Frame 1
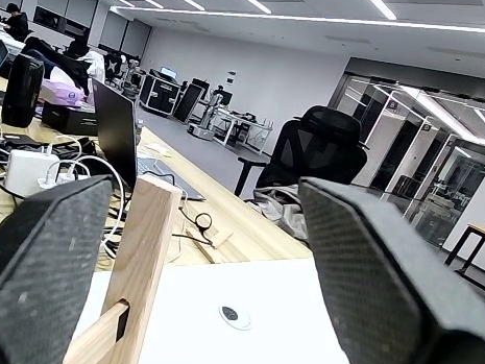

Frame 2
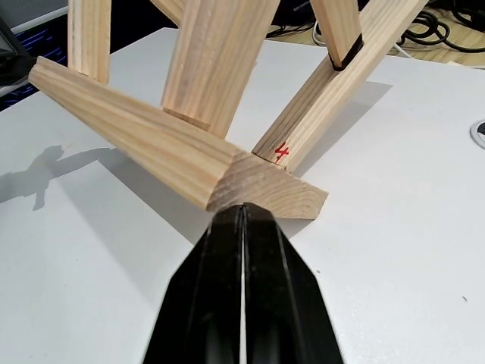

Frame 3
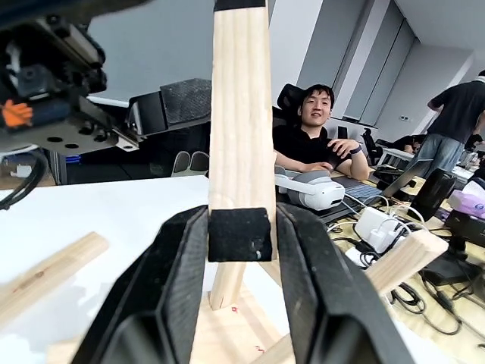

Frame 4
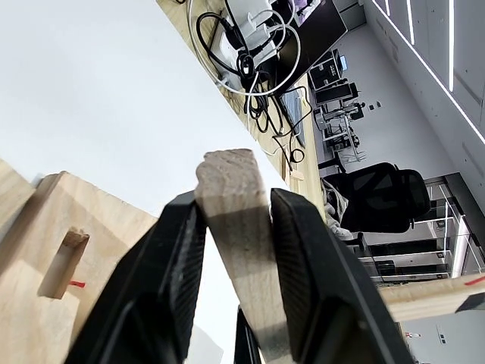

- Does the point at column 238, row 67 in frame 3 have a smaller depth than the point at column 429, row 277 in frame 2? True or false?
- true
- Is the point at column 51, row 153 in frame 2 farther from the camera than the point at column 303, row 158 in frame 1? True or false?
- false
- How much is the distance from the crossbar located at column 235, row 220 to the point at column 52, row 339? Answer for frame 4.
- 12.0 cm
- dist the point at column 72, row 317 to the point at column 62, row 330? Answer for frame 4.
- 0.7 cm
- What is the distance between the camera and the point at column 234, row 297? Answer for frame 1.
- 55.6 cm
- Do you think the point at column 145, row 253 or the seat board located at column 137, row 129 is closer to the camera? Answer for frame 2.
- the seat board located at column 137, row 129
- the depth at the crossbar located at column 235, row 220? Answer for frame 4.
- 8.2 cm
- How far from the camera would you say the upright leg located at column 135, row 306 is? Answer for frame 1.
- 15.9 cm
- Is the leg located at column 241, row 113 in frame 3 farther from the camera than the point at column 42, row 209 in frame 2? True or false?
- false
